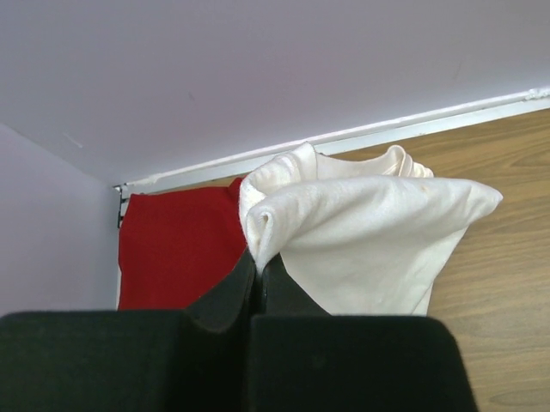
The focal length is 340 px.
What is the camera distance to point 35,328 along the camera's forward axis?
3.3cm

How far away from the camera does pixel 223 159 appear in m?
0.502

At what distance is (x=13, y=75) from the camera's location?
32.5 centimetres

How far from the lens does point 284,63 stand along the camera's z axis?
0.351m

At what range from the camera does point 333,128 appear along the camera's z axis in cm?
46.5

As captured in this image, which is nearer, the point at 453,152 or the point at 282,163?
the point at 282,163

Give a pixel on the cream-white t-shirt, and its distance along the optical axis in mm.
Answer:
[369,240], 191 mm

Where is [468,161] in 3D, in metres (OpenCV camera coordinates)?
(0.236, -0.060, 0.411)

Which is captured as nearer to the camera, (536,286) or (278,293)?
(278,293)

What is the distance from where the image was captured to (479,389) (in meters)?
0.333

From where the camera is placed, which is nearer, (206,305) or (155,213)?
(206,305)

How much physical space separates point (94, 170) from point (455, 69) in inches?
19.66

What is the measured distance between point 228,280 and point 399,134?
40.8 centimetres

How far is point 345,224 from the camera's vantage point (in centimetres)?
17.5

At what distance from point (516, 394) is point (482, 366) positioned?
0.035 m

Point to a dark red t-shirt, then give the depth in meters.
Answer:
[176,249], 0.394 meters

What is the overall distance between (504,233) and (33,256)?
1.779 ft

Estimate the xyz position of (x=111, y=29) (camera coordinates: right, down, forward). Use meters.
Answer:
(-0.146, -0.158, 0.292)

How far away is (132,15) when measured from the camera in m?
0.282
